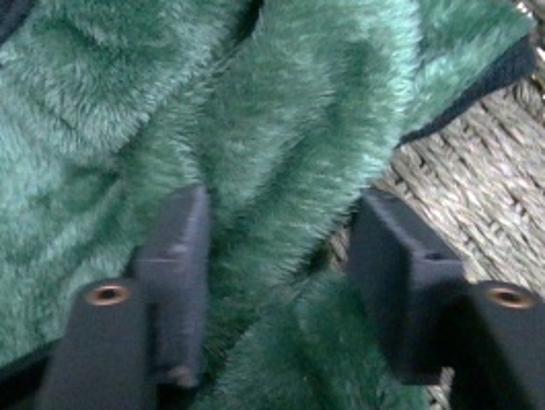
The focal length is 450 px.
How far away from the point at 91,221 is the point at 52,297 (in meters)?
0.021

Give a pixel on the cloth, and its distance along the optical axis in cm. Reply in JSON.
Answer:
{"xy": [114, 101], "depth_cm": 10.2}

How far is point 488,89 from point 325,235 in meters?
0.050

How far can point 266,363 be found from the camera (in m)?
0.103

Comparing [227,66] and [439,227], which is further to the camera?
[439,227]

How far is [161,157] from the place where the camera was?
10.5 centimetres

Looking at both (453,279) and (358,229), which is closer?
(453,279)

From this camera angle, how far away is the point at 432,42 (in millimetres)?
100

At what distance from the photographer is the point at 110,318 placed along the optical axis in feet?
0.205

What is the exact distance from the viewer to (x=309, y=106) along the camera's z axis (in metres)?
0.098

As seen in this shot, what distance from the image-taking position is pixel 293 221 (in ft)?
0.328

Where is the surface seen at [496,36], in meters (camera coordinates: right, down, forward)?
(0.048, -0.036, 0.098)

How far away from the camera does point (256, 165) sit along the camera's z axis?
10.2cm

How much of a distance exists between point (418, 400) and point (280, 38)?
3.24 inches

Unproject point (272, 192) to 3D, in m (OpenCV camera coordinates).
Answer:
(0.000, -0.003, 0.102)

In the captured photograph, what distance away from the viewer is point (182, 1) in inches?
3.74

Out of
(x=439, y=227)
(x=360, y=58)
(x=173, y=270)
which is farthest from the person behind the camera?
(x=439, y=227)

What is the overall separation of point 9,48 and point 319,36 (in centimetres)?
7.1
